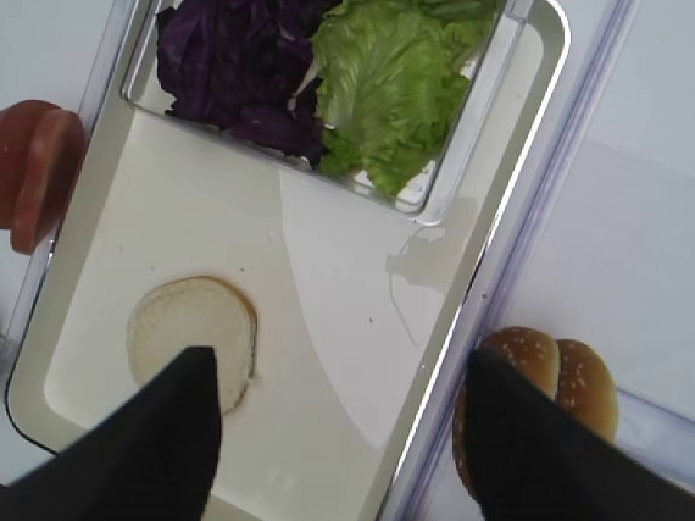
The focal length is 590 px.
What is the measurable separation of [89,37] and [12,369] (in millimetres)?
227

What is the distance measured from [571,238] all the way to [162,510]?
318mm

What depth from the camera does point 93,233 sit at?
406mm

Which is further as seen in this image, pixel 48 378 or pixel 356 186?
pixel 48 378

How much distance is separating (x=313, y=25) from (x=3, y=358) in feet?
1.029

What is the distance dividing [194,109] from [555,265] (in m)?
0.231

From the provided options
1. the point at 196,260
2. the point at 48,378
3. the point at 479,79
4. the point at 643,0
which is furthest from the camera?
the point at 48,378

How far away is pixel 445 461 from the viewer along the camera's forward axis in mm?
100

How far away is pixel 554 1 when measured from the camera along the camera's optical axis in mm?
314

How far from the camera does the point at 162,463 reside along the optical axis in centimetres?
7.8

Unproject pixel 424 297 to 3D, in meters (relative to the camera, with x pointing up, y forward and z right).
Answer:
(-0.022, 0.364, 0.047)

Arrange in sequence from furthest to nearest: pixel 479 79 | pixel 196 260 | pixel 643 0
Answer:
pixel 196 260 > pixel 643 0 > pixel 479 79

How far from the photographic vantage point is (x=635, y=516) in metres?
0.067

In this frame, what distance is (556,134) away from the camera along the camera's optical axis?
343mm

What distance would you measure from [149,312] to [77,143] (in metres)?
0.117

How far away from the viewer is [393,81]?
0.323 meters

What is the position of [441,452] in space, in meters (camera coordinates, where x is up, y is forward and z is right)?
(-0.032, 0.102, 0.016)

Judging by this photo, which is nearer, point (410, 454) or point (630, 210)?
point (630, 210)

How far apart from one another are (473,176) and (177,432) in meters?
0.294

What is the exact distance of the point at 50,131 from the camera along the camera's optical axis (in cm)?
34.8

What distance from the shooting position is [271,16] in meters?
0.341

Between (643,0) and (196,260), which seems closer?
(643,0)

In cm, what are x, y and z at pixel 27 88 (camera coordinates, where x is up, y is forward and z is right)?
(11.9, 40.9, -22.2)
